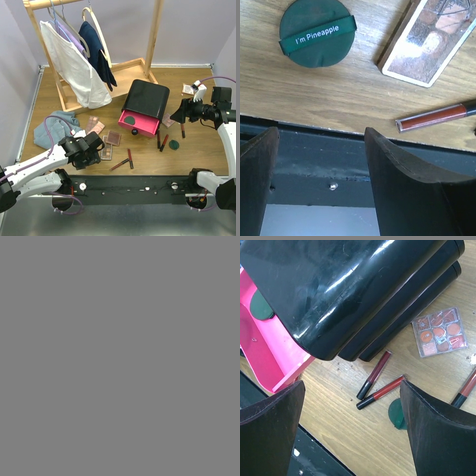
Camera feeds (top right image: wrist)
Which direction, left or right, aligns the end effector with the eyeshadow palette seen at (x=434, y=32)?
Looks like right.
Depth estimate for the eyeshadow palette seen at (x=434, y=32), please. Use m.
That's 0.156 metres.
